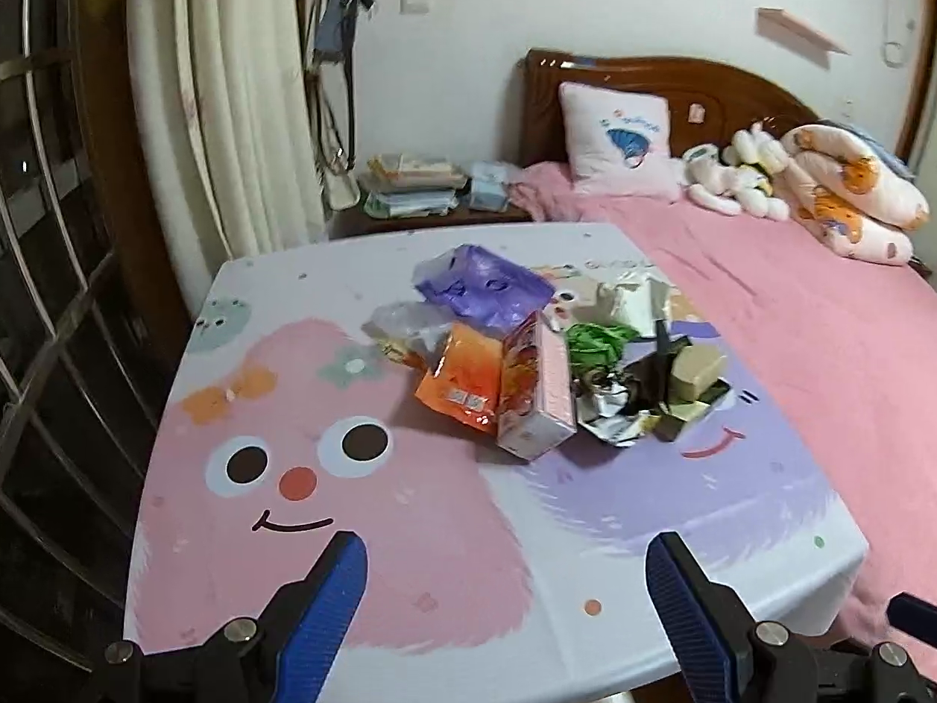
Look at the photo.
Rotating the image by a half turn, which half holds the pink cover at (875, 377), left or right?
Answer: Left.
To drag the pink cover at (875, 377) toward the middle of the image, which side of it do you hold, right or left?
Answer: Left.
